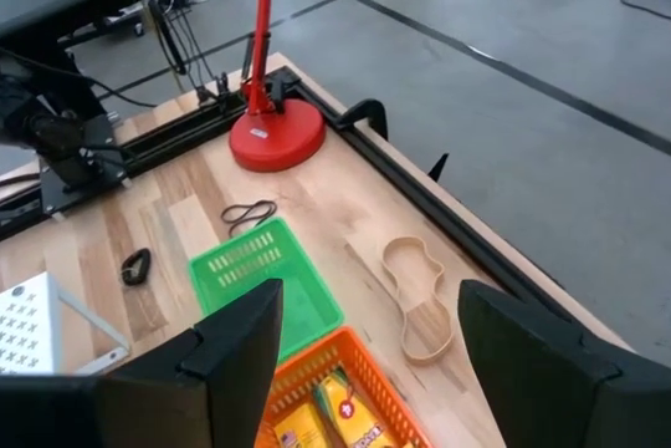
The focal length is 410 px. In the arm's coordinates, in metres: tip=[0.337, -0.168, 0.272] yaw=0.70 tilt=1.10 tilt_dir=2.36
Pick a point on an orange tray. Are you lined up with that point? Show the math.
Orange tray: at (339, 392)
Spot straight below the gripper: below the image
Offset right in the image: about -0.048 m
Offset up in the image: about 0.067 m
Image right, in the arm's axes = (cos(yaw), sin(yaw)) = (cos(0.70), sin(0.70)) = (0.765, 0.644)
Image up, in the arm's axes = (-sin(yaw), cos(yaw)) = (-0.644, 0.765)
Move = offset right * image right + offset up * image up = -0.048 * (0.765, 0.644) + 0.067 * (-0.644, 0.765) = (-0.080, 0.020) m
Target = tip + move = (0.337, -0.168) + (-0.080, 0.020) = (0.257, -0.148) m
Length of the move = sqrt((-0.080)^2 + 0.020^2) = 0.082 m
Lined up (within 0.02 m)? 0.082 >= 0.02, so no
